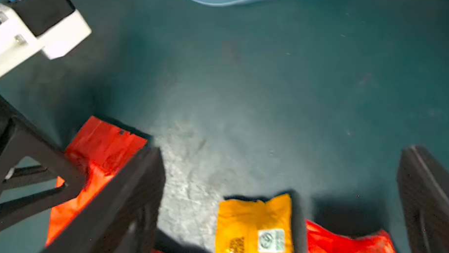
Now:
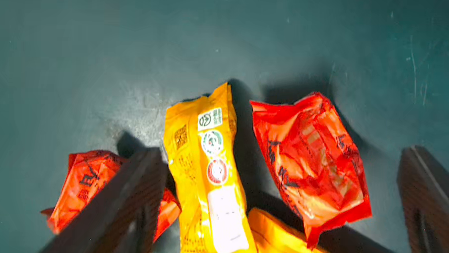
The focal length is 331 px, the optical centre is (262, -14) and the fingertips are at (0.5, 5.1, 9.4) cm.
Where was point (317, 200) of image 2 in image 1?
out of view
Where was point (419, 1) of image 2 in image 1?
out of view
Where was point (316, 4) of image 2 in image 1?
[379, 121]
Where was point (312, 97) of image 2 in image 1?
[376, 236]
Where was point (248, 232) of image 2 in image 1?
out of view
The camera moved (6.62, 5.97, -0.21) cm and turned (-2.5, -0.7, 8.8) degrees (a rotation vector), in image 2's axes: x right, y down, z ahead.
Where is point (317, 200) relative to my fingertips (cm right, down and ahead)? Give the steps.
In image 1: out of view, so can't triangulate
Depth by eye ≈ 21.0 cm
Right of the camera ≈ 3.5 cm
Down from the camera ≈ 12.6 cm
From the fingertips = (right, down, depth) − fingertips = (3.5, 12.6, 21.0) − (0.5, 5.1, 9.4) = (3.0, 7.5, 11.6) cm
Is that point where the fingertips would close? no
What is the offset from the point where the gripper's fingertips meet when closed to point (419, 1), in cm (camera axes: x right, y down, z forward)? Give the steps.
In image 1: out of view, so can't triangulate
Depth by eye ≈ 25.6 cm
Right of the camera = (x − centre x) × depth ÷ focal length = (419 − 262) × 25.6 ÷ 331 = 12.1 cm
Down from the camera = (y − centre y) × depth ÷ focal length = (1 − (-14)) × 25.6 ÷ 331 = 1.2 cm
From the fingertips = (right, down, depth) − fingertips = (12.1, 1.2, 25.6) − (0.5, 5.1, 9.4) = (11.6, -3.9, 16.2) cm
Is that point where the fingertips would close? no
